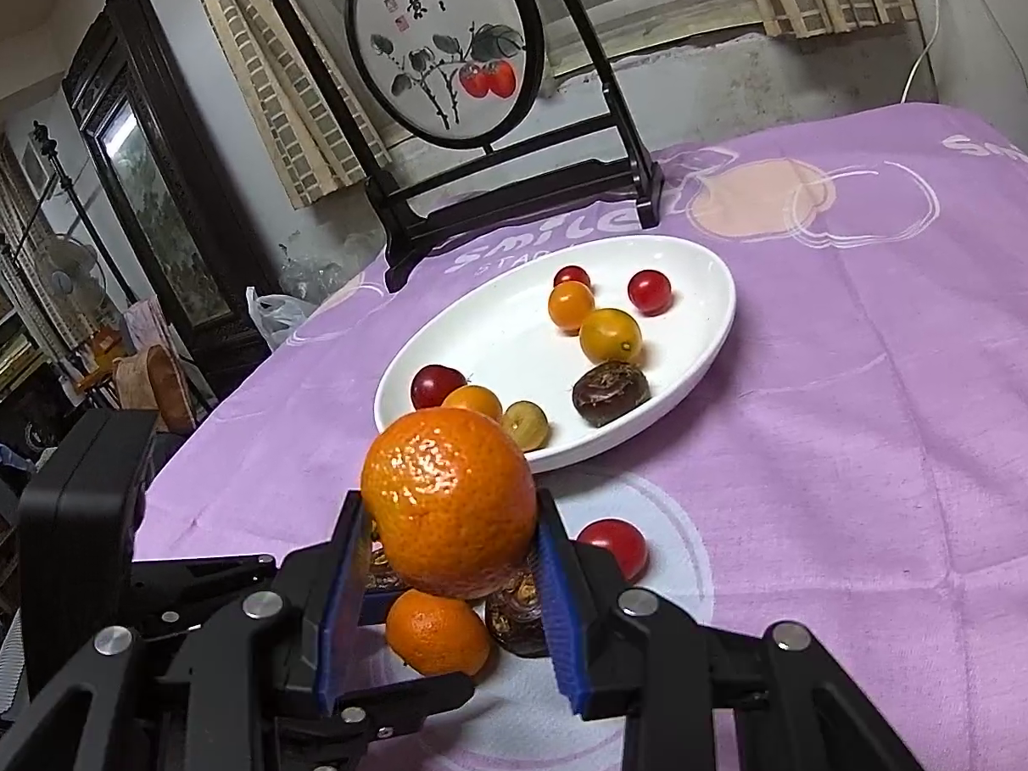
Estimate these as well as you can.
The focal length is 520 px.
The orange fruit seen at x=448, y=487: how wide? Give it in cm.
3.6 cm
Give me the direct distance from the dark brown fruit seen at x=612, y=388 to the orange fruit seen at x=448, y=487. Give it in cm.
17.7 cm
